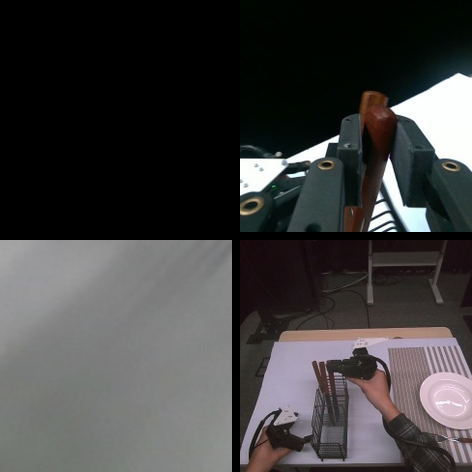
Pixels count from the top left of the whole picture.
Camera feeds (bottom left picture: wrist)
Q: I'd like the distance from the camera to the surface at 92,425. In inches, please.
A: It's 5.2 inches away.
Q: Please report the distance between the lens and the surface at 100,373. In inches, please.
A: Its depth is about 5.5 inches.
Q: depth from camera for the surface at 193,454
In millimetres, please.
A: Approximately 132 millimetres.
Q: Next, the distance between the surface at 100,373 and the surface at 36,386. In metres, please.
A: 0.020 metres
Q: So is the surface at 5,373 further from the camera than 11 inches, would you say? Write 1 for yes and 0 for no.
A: 0
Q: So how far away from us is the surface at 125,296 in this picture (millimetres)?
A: Roughly 152 millimetres from the viewpoint.
